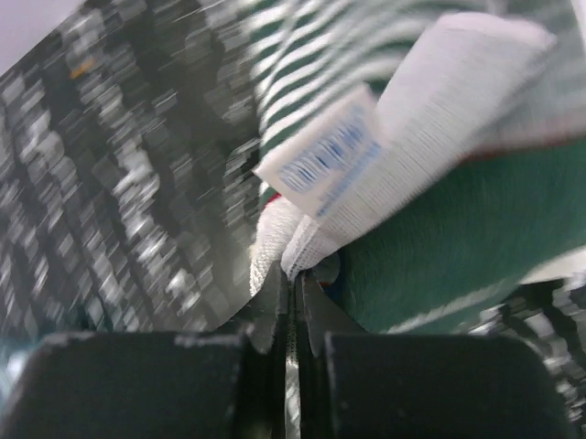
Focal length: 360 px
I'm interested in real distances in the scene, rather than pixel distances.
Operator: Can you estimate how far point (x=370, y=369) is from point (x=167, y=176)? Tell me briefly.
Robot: 37.5 centimeters
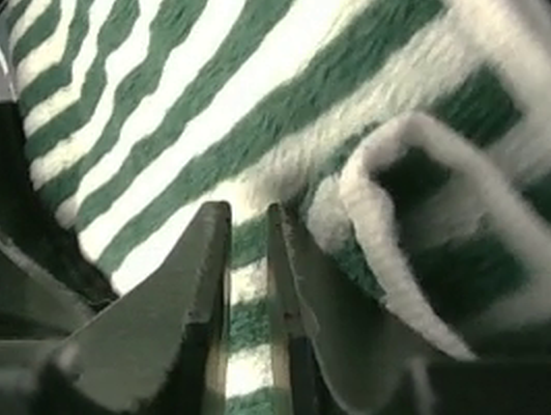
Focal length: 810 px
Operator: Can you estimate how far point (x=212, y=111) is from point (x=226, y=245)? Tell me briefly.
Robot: 3.7 centimeters
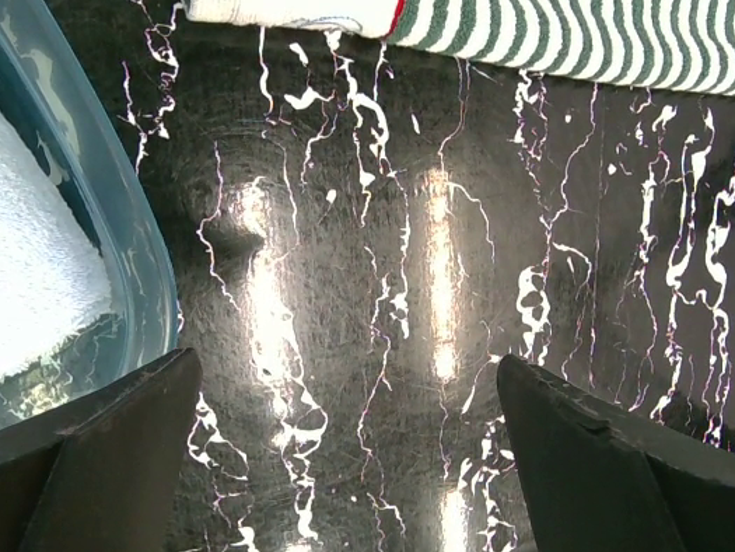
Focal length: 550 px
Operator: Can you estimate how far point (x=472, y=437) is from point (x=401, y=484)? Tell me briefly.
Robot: 5.4 centimeters
